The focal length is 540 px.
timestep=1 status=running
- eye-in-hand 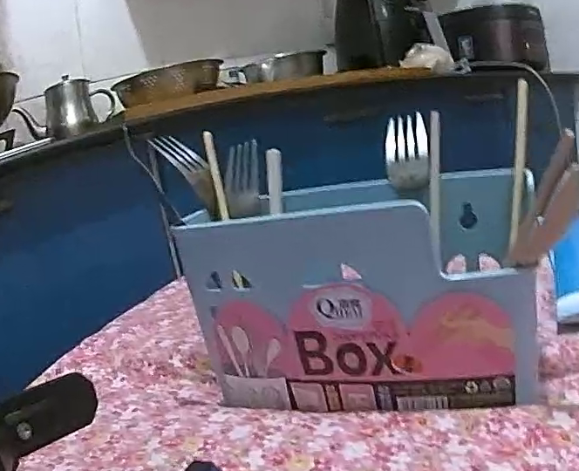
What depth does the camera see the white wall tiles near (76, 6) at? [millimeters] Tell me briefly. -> I'd say 1106 mm.
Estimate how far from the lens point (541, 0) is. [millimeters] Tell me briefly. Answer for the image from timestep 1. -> Point (541, 0) sits about 1412 mm away.
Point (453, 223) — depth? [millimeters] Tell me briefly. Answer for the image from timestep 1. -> The depth is 290 mm.
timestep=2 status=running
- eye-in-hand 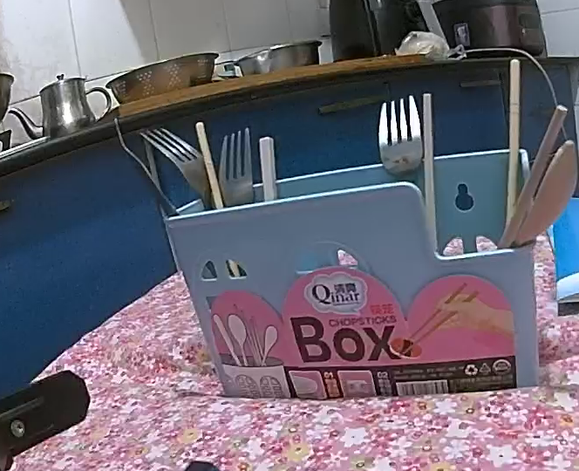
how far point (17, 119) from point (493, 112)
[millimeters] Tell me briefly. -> Around 1074 mm.
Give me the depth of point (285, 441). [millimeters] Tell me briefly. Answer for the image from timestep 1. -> Somewhere near 254 mm.
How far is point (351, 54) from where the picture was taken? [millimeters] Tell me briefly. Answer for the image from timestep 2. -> About 1299 mm from the camera.
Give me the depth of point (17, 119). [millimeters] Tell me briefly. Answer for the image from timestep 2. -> Estimated at 1054 mm.
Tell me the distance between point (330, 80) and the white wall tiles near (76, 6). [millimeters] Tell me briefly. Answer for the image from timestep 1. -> 681 mm
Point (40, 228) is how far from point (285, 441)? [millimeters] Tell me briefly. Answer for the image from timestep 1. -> Roughly 522 mm in a straight line.
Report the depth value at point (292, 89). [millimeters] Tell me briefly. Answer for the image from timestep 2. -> I'd estimate 850 mm.
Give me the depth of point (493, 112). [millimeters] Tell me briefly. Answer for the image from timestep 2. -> I'd say 1170 mm.
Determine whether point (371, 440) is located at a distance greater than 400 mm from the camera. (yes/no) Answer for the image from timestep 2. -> No.
